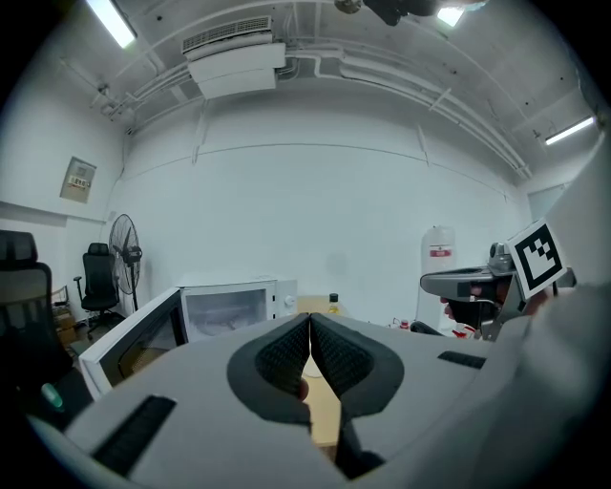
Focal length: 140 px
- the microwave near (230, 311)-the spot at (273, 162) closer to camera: the microwave near (230, 311)
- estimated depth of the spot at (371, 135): 1.26 m
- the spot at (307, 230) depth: 1.17 m
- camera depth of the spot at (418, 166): 1.25 m
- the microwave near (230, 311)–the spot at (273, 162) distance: 1.23 m
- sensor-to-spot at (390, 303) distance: 1.15 m
